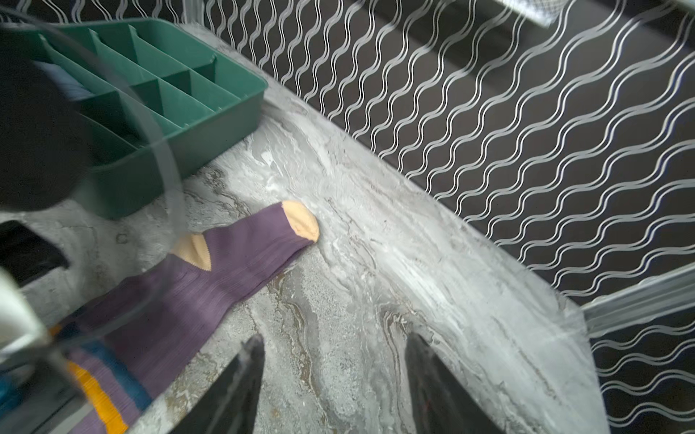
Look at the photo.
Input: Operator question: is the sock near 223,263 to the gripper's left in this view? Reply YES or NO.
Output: YES
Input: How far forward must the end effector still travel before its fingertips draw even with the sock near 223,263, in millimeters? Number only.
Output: 176
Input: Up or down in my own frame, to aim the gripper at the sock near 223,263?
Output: down
